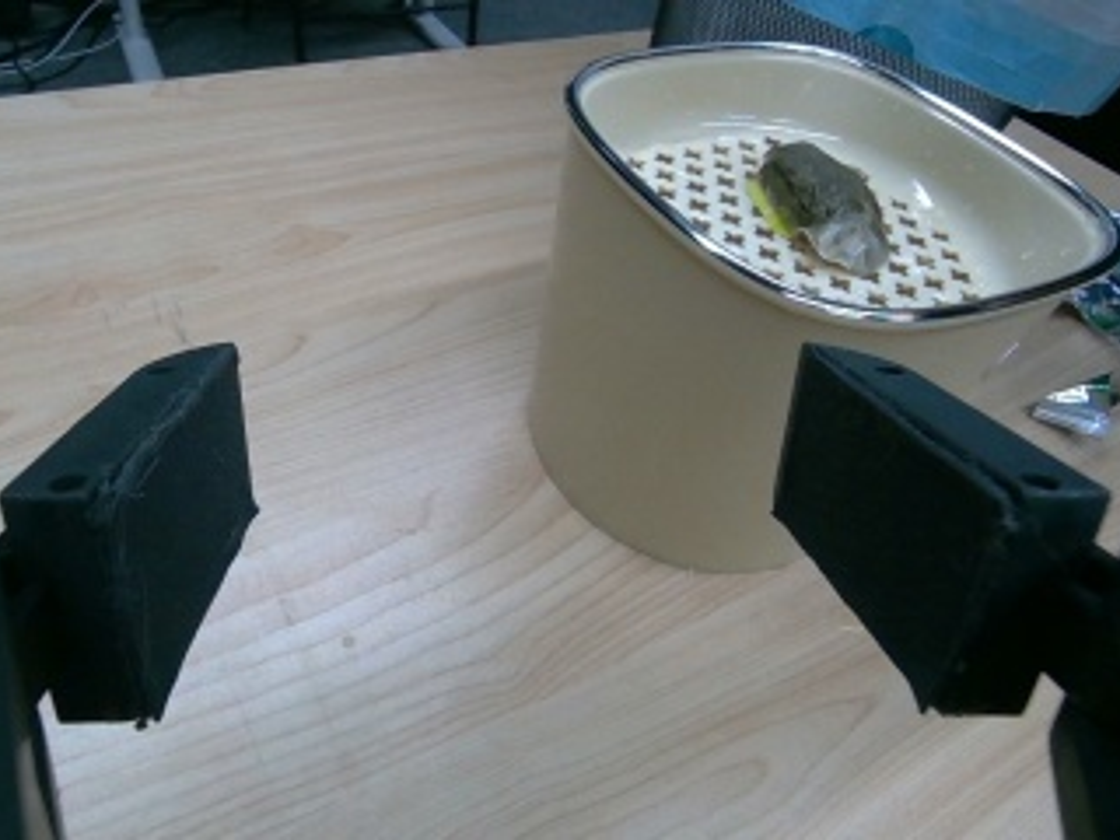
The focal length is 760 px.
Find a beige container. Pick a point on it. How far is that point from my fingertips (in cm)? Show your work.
Where the fingertips would meet: at (506, 387), depth ≈ 10.8 cm
Beige container: at (691, 299), depth ≈ 19.6 cm
Forward = object depth - fingertip depth = 19.6 - 10.8 = 8.8 cm
Right of the fingertips ≈ 5.2 cm
Down from the fingertips ≈ -2.7 cm
Total distance = sqrt(forward^2 + right^2 + down^2) = sqrt(8.8^2 + 5.2^2 + (-2.7)^2) = 10.6 cm
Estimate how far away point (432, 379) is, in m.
0.323
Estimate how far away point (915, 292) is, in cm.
22.9
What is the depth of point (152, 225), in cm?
36.7
